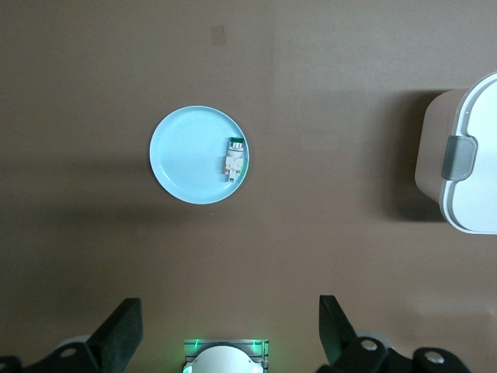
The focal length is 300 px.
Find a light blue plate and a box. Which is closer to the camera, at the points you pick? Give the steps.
Light blue plate: at (183, 155), depth ≈ 57.5 cm
Box: at (466, 167), depth ≈ 42.8 cm
Depths: 42.8 < 57.5
Closer to the camera: box
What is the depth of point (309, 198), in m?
0.603
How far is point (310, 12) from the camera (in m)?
0.510
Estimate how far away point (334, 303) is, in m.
0.139
